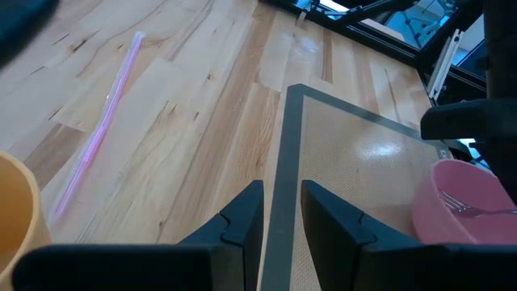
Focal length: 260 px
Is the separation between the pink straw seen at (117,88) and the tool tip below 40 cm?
Yes
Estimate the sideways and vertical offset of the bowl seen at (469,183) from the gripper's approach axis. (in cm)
Right by 27.0 cm and down by 10.7 cm
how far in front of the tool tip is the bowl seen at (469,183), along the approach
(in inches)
About 8.5 in
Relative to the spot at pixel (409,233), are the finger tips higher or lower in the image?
Higher
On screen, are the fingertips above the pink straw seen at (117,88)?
No
